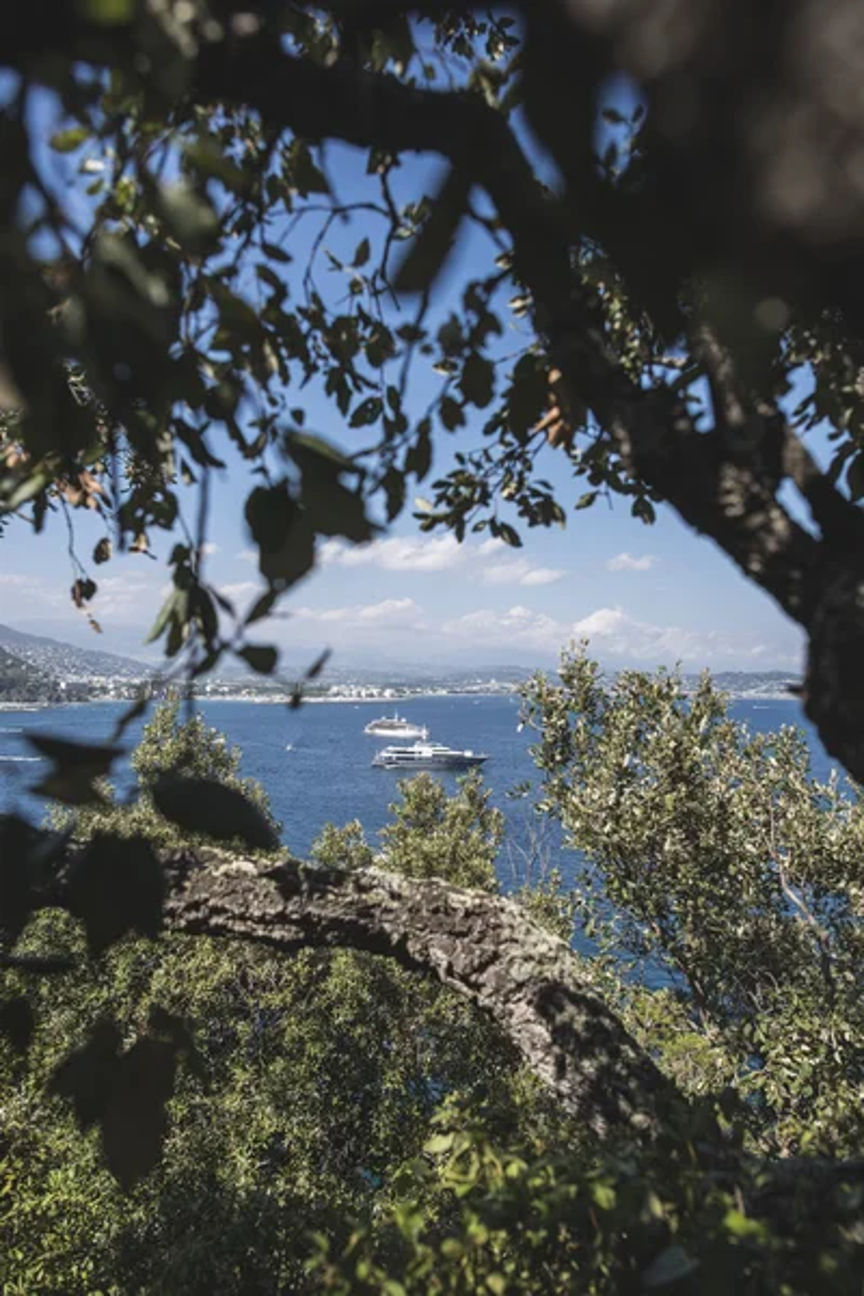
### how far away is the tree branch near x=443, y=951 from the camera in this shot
2.29 metres.

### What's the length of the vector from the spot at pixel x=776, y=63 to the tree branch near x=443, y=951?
2.01 metres.

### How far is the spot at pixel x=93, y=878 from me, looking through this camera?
1.34 metres.

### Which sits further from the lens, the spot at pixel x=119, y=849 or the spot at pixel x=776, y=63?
The spot at pixel x=119, y=849.

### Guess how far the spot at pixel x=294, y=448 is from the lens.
1.35 metres.

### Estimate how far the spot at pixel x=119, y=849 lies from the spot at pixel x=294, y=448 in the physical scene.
0.69 metres.

